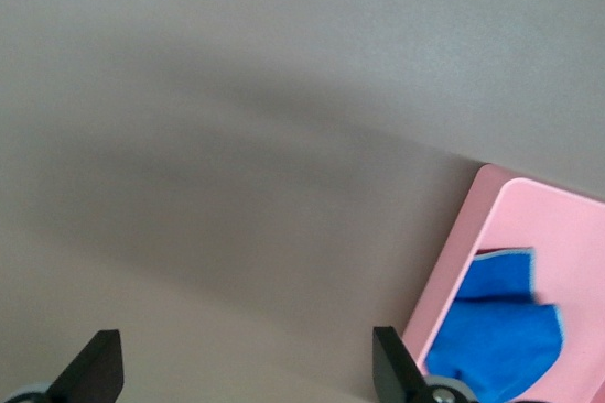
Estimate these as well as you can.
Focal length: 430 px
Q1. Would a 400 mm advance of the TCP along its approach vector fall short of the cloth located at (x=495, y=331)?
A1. Nope.

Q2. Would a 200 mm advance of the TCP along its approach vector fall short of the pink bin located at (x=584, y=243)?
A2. Yep.

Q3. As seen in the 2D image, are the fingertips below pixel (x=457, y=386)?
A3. Nope.

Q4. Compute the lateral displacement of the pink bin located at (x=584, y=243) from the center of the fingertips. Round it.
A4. Right 13 in.

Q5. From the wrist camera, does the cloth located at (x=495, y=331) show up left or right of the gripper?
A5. Right.

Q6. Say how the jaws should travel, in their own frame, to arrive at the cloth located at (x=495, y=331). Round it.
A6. Right 9 in, down 5 in, forward 10 in.

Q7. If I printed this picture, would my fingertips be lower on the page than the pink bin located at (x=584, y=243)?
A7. Yep.

